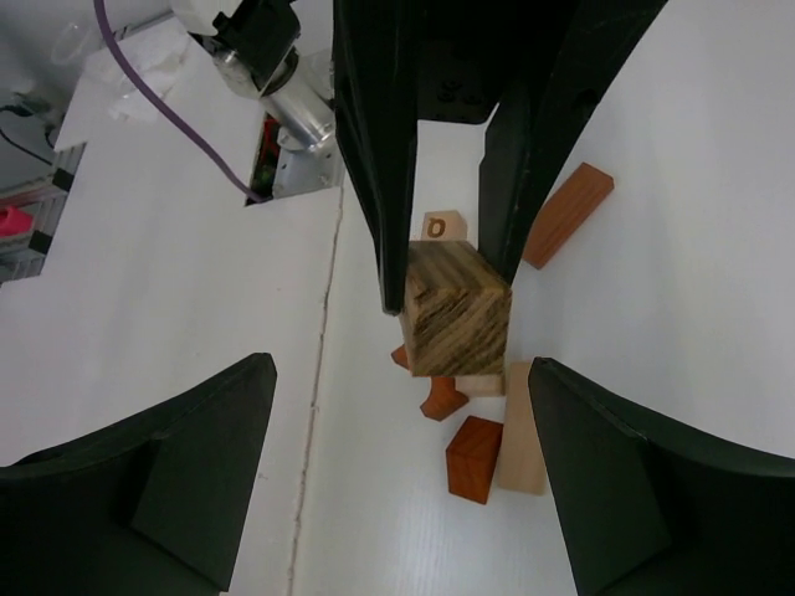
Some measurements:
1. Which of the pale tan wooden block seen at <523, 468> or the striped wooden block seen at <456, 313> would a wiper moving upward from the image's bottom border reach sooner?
the pale tan wooden block
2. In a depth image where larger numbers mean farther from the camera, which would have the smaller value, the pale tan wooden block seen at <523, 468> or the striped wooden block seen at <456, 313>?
the striped wooden block
